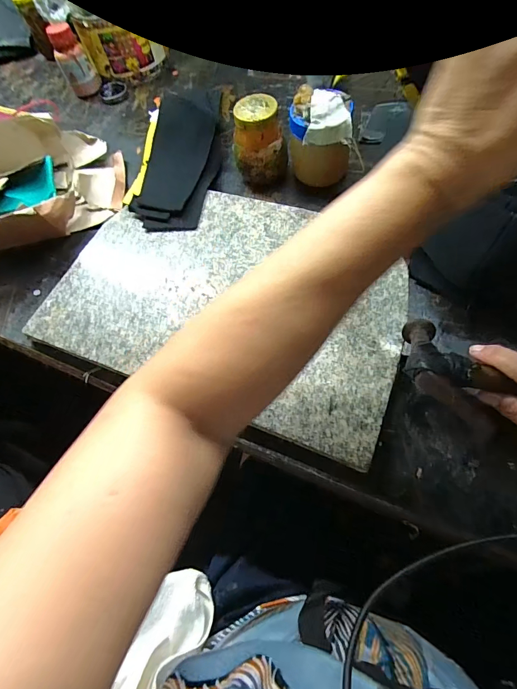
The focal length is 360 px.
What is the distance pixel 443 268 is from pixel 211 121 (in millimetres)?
373

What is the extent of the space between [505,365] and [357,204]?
0.183m

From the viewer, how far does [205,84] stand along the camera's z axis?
2.106ft

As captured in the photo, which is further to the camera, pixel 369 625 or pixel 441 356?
pixel 369 625

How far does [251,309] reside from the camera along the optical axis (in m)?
0.213

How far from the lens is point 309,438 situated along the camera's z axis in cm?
32.1

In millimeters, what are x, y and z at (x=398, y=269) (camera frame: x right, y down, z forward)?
(153, -82, 389)

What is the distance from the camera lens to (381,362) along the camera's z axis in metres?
0.344

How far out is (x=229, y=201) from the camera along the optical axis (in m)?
0.470

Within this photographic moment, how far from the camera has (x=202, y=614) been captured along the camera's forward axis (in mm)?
391

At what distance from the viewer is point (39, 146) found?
21.81 inches

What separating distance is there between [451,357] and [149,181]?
1.369 feet

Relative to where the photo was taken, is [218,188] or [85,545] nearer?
[85,545]

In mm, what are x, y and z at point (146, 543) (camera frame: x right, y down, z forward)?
(-53, 95, 170)

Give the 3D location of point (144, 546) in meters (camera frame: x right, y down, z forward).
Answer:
(-0.054, 0.095, 0.169)

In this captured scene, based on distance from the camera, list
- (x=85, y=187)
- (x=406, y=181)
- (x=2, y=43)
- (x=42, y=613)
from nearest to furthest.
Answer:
(x=42, y=613)
(x=406, y=181)
(x=85, y=187)
(x=2, y=43)

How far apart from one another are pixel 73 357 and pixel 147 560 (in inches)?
11.60

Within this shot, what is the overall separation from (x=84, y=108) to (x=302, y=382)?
2.163 feet

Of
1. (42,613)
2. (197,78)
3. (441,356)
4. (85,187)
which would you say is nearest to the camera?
(42,613)

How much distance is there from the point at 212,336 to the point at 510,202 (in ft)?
0.909

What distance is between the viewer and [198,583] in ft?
1.338

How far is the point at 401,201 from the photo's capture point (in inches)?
8.20

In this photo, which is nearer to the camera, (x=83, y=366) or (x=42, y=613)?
(x=42, y=613)
